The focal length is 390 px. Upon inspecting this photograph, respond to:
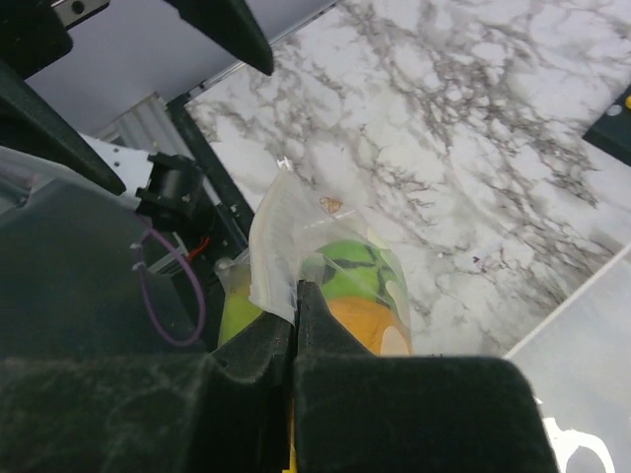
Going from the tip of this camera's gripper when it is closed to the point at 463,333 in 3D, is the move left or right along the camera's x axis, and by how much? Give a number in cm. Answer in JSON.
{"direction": "right", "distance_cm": 18.7}

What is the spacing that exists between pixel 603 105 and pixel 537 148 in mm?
117

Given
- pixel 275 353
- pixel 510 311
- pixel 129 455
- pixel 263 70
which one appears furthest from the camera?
pixel 510 311

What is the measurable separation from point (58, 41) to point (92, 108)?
58.7cm

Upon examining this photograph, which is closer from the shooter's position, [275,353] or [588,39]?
[275,353]

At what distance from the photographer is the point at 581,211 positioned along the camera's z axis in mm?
503

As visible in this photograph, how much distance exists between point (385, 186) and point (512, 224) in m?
0.179

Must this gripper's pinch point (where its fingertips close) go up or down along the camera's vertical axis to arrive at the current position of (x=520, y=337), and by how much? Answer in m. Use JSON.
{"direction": "down", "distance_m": 0.100}

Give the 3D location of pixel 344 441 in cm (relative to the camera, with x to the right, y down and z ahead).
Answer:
(0.2, 1.5, 2.9)

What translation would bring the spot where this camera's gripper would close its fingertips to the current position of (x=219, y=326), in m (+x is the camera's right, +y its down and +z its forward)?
(-0.132, 0.102, 0.388)

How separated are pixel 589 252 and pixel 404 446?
0.566 m

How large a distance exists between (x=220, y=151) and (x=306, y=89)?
17.9cm

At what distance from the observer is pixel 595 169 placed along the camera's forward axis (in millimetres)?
518

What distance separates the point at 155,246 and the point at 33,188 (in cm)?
29.9

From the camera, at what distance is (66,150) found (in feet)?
0.432

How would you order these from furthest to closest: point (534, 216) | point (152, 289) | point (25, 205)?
point (25, 205) → point (152, 289) → point (534, 216)

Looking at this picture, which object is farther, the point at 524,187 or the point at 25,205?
the point at 25,205

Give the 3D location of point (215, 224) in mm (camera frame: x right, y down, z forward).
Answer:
(-156, -23, 587)

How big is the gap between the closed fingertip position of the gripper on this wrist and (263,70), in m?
0.102

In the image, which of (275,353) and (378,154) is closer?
(275,353)

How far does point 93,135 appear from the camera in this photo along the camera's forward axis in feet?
2.321

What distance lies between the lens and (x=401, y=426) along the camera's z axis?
3.0 centimetres

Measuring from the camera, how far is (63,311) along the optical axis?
0.592 m

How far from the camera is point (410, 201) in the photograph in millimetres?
551

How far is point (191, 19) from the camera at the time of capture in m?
0.182

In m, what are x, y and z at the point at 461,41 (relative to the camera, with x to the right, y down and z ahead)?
(0.236, -0.325, 0.630)

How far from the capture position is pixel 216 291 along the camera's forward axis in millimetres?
555
